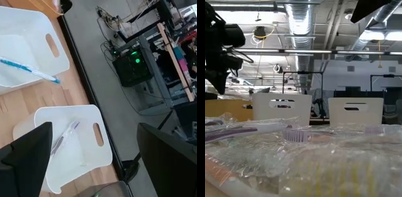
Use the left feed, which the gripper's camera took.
Q: How far does the hand have to reach forward to get level with the blue toothbrush @ column 26, row 68?
A: 24.7cm.
Q: gripper to the blue toothbrush @ column 26, row 68: go left or go right?
A: Left.
